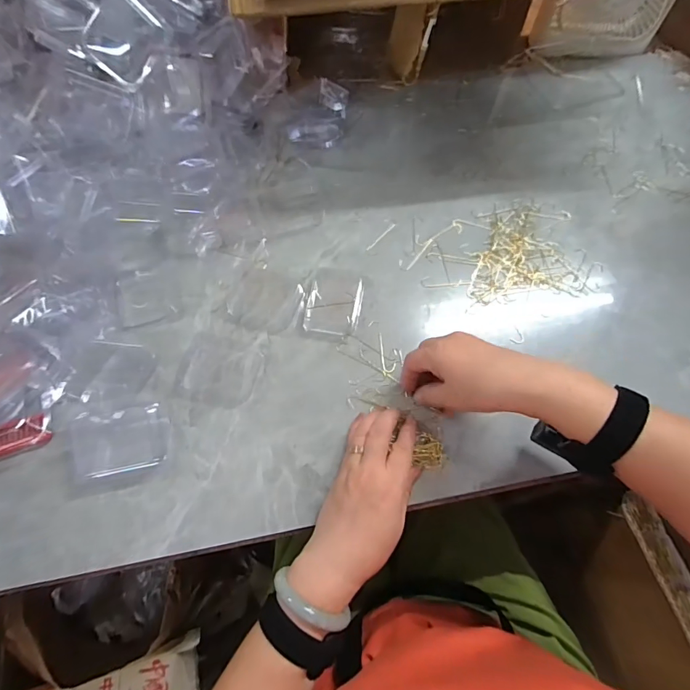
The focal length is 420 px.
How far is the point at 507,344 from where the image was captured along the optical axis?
1.527ft

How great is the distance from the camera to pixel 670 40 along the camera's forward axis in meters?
0.745

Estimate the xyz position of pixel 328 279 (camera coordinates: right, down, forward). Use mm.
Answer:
(-20, -77, 497)

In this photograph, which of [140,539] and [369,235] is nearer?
[140,539]

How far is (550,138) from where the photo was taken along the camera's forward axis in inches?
23.35

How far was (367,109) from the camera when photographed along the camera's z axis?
2.066ft

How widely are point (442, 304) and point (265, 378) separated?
217mm

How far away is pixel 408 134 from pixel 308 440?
0.454 m

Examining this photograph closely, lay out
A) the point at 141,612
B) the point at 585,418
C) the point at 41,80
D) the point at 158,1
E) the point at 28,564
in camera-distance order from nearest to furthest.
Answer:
the point at 585,418
the point at 28,564
the point at 41,80
the point at 158,1
the point at 141,612

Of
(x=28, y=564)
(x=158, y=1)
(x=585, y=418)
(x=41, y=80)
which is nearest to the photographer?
(x=585, y=418)

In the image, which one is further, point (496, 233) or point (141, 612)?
point (141, 612)

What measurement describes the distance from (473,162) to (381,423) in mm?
401

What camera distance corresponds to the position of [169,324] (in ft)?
1.541

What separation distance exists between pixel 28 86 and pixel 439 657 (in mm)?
699

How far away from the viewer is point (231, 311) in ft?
1.567

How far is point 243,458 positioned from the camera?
40.7 centimetres

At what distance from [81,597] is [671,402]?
81.9 cm

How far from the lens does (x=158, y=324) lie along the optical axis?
46.9 cm

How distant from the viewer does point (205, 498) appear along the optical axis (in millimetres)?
393

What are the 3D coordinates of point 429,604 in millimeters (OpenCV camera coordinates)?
(93, 284, 462)

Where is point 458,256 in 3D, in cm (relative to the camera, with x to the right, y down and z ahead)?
(13.9, -10.8, 51.5)

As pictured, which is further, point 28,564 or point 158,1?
point 158,1

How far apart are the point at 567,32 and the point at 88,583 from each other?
1160 mm
